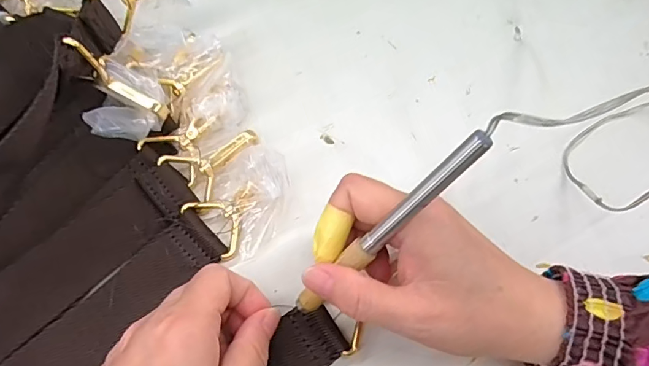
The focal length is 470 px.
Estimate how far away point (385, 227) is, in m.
0.21
